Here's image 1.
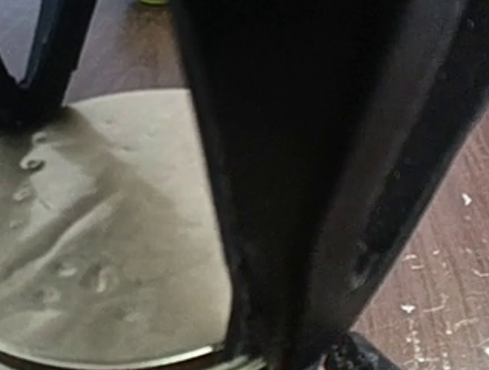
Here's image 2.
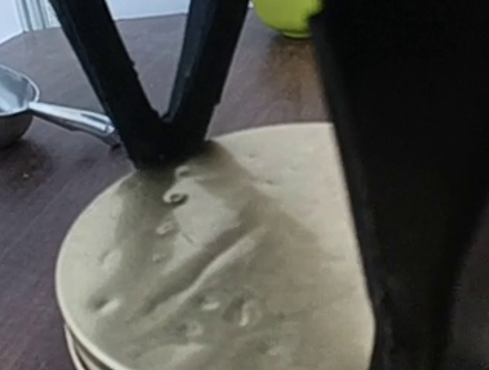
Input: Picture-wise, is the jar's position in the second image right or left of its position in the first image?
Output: Right
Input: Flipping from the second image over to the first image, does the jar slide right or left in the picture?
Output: Left
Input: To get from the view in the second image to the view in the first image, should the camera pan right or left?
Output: Right
